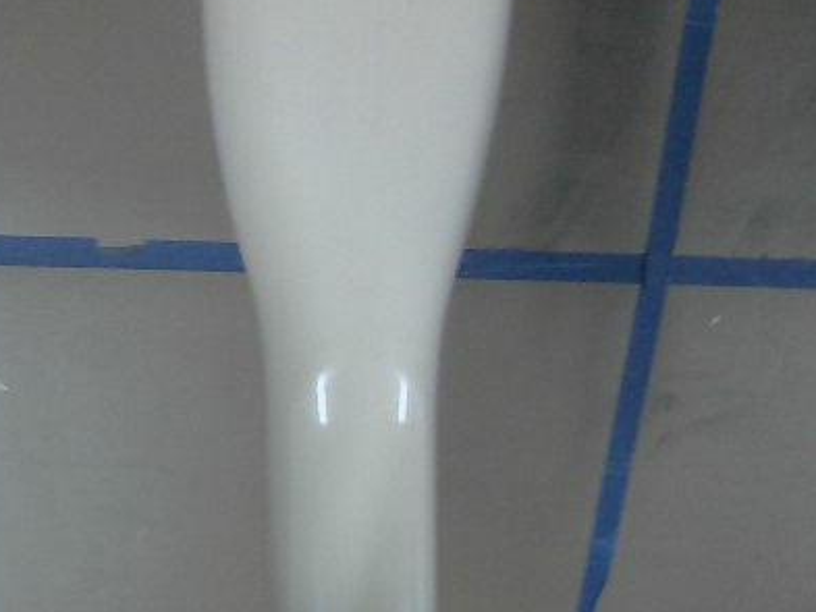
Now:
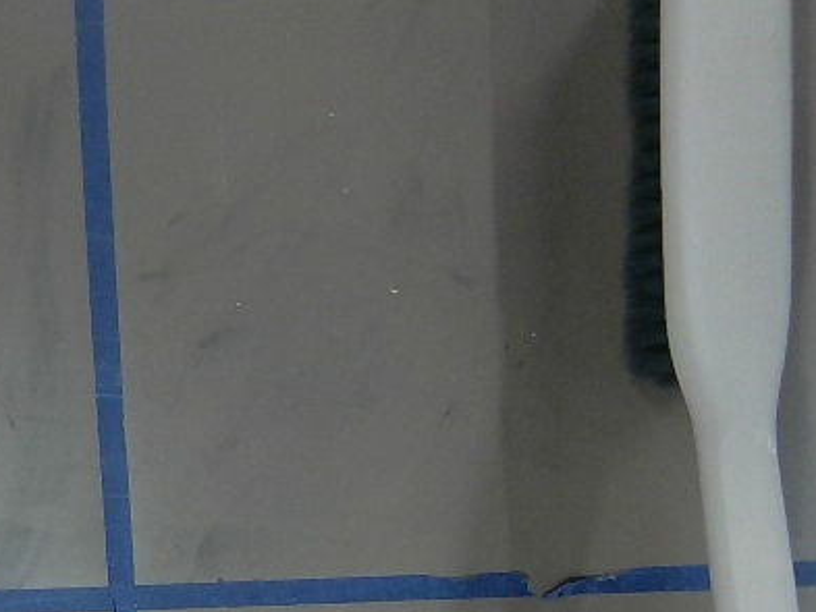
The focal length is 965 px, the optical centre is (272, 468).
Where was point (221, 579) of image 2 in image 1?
[765, 256]
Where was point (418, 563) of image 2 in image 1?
out of view
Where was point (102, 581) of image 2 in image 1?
[639, 248]
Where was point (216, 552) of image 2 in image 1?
[769, 225]
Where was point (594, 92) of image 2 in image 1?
out of view
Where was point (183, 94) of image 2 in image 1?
out of view
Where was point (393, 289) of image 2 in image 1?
out of view
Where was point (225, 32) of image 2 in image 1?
out of view
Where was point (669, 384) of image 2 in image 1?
out of view
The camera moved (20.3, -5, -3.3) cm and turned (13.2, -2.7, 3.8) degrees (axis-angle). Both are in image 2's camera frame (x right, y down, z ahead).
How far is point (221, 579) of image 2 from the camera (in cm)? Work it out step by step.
In image 1: (765, 256)
Lens distortion: small
Without the rotation = (765, 256) rotated by (-13.2, 2.7, -3.8) degrees = (801, 446)
Disparity in x = 801 - 221 = 580 px
Pixels from centre = 801 - 272 = 529 px
Depth = (focal length * move right - pixels from centre * move ahead) / disparity = (965 * 20.3 - 529 * (-3.3)) / 580 = (19589.5 - (-1745.7)) / 580 = 21335.2 / 580 = 36.8 cm
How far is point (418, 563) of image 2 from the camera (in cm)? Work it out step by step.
In image 1: out of view, so can't triangulate
Estimated depth ≈ 36.5 cm
